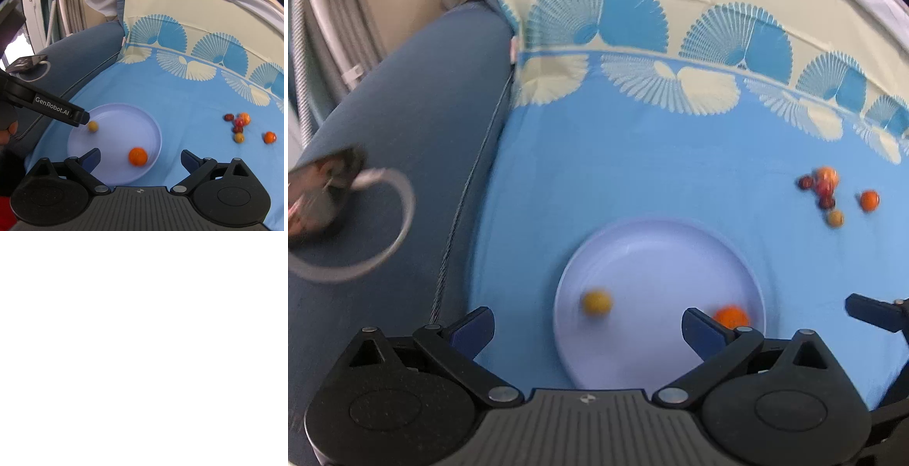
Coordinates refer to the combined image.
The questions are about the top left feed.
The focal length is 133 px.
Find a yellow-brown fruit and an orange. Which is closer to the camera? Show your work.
Yellow-brown fruit: at (92, 126), depth ≈ 28.6 cm
Orange: at (138, 156), depth ≈ 23.5 cm
Depths: 23.5 < 28.6
Closer to the camera: orange
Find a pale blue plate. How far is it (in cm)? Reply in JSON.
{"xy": [123, 113], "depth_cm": 32.5}
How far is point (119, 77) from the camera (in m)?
0.455
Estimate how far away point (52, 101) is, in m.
0.107
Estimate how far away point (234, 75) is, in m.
0.465
